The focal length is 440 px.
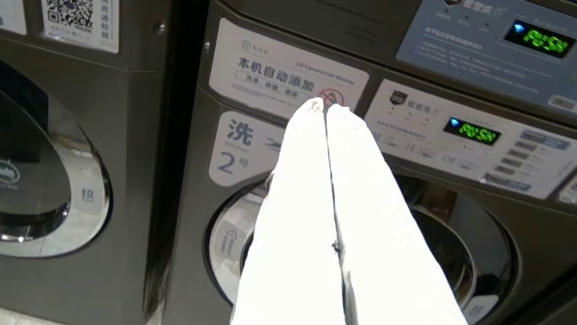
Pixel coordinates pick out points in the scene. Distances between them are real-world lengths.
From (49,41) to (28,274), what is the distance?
656mm

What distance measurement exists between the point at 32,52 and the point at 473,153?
2.005 feet

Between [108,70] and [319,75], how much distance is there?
0.295 meters

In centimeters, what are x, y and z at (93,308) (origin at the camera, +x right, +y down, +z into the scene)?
(-47.7, 35.6, 109.0)

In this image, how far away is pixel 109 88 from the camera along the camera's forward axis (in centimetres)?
63.8

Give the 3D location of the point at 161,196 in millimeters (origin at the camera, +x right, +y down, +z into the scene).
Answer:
(-244, 64, 851)

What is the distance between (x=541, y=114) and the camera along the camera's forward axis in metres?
0.535

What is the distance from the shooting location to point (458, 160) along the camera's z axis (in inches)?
23.66

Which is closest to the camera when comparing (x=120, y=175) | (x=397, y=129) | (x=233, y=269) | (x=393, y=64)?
(x=393, y=64)

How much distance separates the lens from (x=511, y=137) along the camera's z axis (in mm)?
565

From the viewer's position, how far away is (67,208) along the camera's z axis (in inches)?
33.19

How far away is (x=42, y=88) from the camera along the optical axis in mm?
648

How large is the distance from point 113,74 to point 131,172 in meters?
0.202

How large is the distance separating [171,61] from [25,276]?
709 mm

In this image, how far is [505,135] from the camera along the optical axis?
22.17 inches

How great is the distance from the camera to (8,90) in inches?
26.23

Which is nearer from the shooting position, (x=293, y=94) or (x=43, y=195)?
(x=293, y=94)

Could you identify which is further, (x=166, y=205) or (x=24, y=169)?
(x=166, y=205)

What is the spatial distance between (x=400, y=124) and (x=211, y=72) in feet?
0.846

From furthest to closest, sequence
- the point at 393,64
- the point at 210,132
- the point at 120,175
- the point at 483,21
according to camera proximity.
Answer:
the point at 120,175
the point at 210,132
the point at 393,64
the point at 483,21

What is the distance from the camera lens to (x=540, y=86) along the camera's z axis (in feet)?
1.670

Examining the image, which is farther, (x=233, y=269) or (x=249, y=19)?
(x=233, y=269)

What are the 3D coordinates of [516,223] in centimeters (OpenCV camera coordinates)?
(34.0, 9.1, 67.4)
